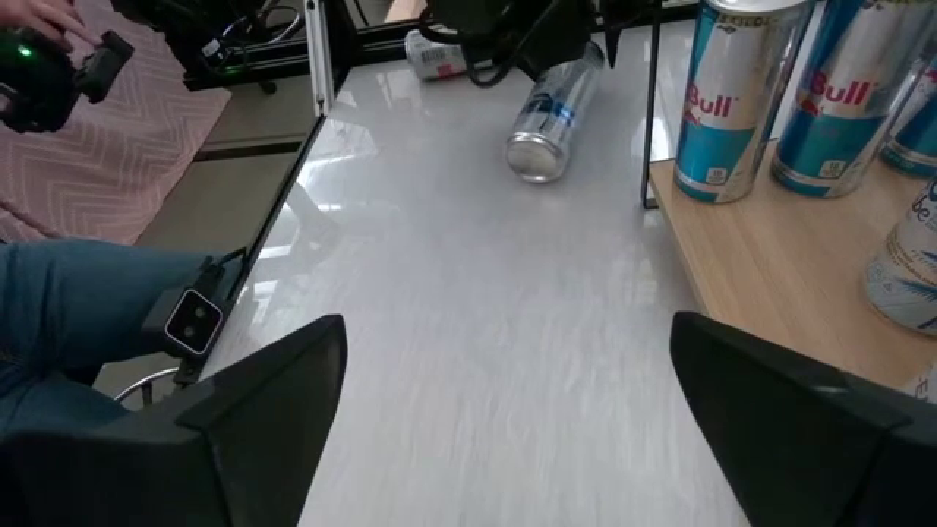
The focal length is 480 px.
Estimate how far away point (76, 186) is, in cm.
172.8
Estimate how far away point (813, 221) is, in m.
0.300
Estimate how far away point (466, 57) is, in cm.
43.5
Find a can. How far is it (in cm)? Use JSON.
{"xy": [873, 31], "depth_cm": 22.9}
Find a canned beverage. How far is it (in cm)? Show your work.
Location: (564, 88)
Endpoints: (528, 99), (581, 119)
Size in pixels = √((581 - 528)² + (119 - 99)²) = 57 px
Actual size ≈ 5.3 cm
Depth = focal length · actual size / size in pixels = 480 · 5.3 / 57 = 44.6 cm
